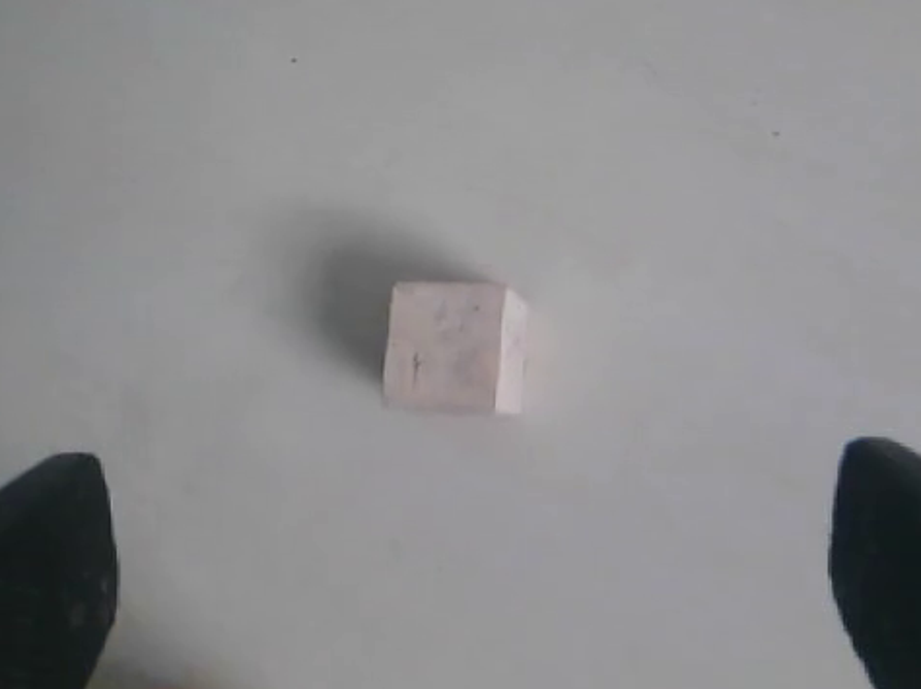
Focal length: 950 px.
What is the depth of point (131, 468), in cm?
37.9
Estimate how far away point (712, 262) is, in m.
0.34
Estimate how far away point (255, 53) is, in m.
0.42
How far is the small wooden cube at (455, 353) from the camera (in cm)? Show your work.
Real span: about 4.2 cm
Endpoints: (452, 410), (459, 284)
Span in the image = sqrt((459 - 452)^2 + (410 - 284)^2) = 126 px
Distance = focal length * real span / span in the image = 950 * 4.2 / 126 = 31.7 cm
